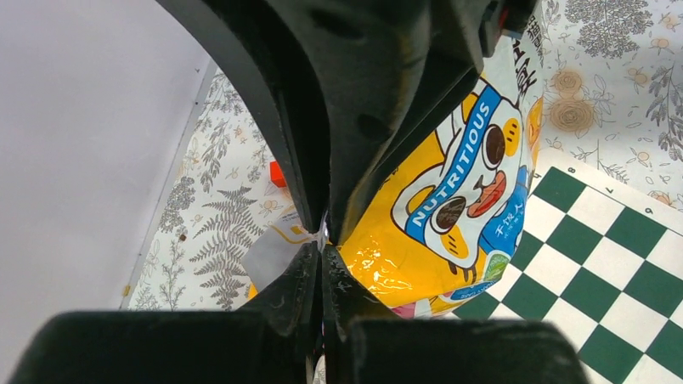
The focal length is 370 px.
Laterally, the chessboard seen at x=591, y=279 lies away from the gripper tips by 25.4 cm to the right.
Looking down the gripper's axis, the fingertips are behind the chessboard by 8.5 cm.
